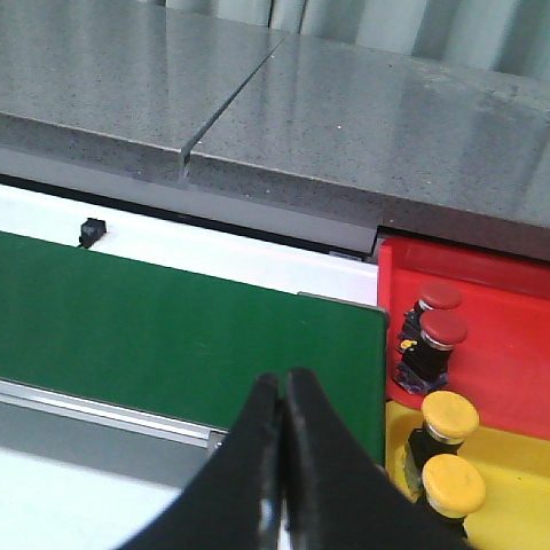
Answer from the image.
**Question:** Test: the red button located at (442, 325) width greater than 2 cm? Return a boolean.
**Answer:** True

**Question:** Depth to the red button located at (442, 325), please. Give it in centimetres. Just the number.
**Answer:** 44.6

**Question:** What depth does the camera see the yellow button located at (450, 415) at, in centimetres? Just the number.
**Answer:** 37.4

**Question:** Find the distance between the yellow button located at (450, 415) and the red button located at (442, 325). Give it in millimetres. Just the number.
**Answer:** 89

